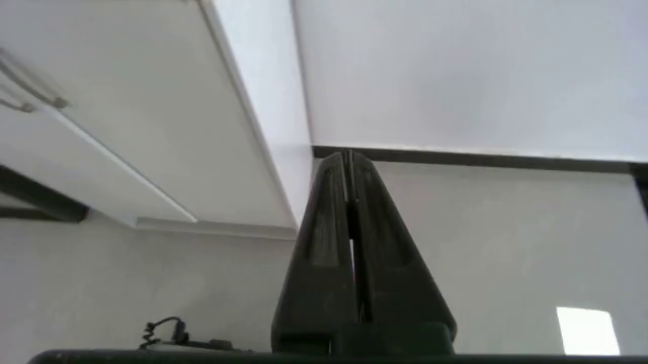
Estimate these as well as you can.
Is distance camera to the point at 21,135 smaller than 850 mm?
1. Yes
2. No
1
